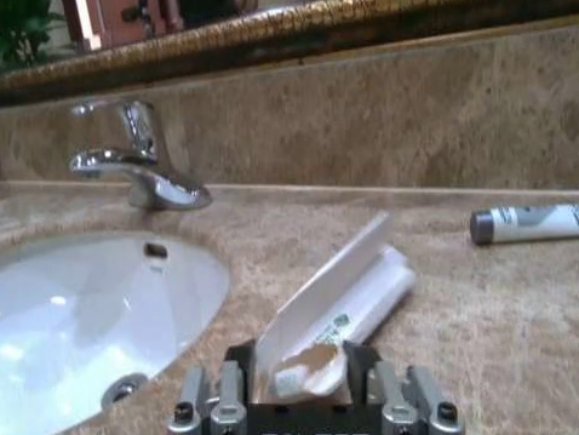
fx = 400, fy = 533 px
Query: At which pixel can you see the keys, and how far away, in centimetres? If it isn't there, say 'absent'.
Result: absent
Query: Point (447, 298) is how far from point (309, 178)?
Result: 27.6 centimetres.
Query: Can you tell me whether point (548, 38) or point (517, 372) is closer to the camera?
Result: Point (517, 372).
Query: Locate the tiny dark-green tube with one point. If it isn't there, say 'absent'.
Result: absent
